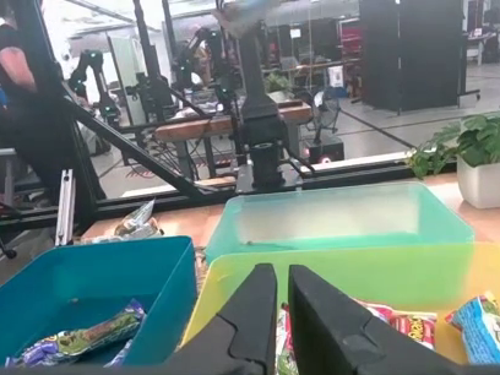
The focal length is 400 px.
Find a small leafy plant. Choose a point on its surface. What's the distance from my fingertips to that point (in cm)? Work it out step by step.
Where the fingertips would meet: pixel (288, 289), depth ≈ 10.9 cm
Small leafy plant: pixel (477, 139), depth ≈ 52.2 cm
Ahead = object depth − fingertip depth = 52.2 − 10.9 = 41.3 cm
Right of the fingertips ≈ 29.0 cm
Down from the fingertips ≈ -12.7 cm
Distance = √(ahead² + right² + down²) = √(41.3² + 29.0² + (-12.7)²) = 52.0 cm
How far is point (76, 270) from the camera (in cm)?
46.6
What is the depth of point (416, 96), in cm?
421.0
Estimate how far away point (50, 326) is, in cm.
43.2
